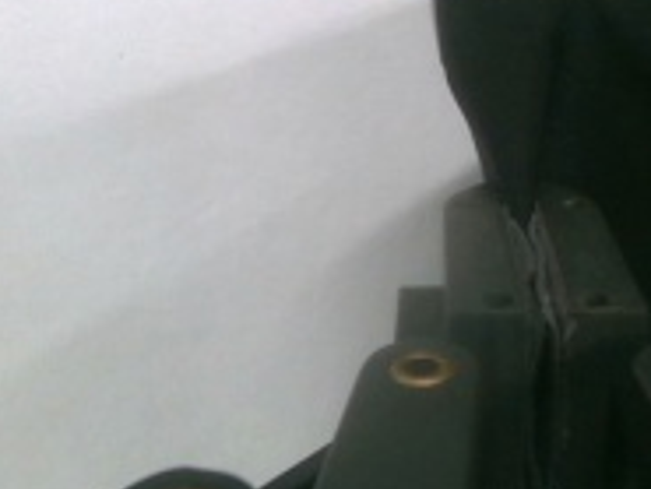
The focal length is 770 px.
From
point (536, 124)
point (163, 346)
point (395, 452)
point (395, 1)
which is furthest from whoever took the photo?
point (395, 1)

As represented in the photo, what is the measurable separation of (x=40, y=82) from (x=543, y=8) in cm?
11.7

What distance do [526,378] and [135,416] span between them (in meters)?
0.089

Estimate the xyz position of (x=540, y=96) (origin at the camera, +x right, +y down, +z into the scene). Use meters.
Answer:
(0.039, -0.027, 0.134)

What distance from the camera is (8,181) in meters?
0.172

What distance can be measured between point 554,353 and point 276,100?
129 millimetres

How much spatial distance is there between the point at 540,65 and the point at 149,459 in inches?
3.96

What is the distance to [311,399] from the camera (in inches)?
6.03

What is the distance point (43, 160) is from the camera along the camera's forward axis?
17.6 cm

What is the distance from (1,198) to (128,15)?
6.2 centimetres

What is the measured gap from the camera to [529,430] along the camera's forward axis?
0.271ft

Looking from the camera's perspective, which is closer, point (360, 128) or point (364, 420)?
point (364, 420)

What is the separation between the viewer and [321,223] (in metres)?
0.175

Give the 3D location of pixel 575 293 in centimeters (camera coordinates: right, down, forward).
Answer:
(2.6, 0.5, 7.8)

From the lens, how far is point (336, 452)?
0.064 meters

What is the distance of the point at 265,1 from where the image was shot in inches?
8.37

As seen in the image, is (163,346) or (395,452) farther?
(163,346)

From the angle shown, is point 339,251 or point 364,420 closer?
point 364,420

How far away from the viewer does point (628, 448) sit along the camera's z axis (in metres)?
0.073

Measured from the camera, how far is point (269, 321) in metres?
0.161

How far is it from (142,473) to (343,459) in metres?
0.090

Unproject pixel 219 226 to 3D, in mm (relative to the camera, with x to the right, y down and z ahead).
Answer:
(-22, -4, 172)

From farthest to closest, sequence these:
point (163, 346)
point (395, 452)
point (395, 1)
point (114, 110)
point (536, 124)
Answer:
point (395, 1) → point (114, 110) → point (163, 346) → point (536, 124) → point (395, 452)
